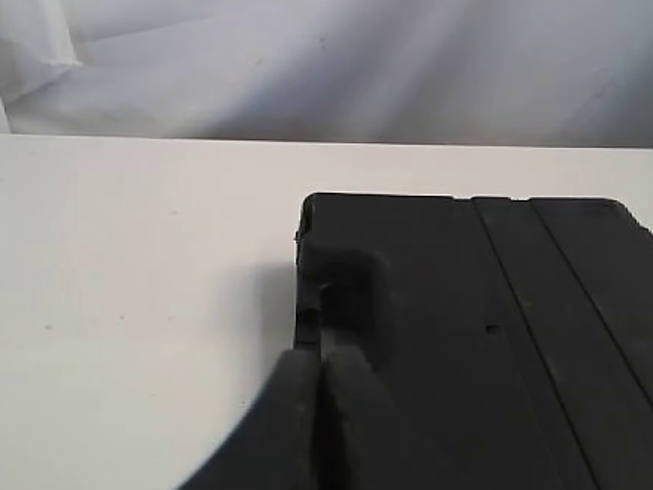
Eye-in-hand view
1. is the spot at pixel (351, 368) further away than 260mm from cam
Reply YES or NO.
NO.
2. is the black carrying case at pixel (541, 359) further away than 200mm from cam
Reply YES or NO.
YES.
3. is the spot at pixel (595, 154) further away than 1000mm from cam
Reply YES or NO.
NO.
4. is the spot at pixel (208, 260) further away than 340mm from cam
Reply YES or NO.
YES.
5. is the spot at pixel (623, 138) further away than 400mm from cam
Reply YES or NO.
YES.
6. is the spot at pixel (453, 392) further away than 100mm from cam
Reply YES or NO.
YES.
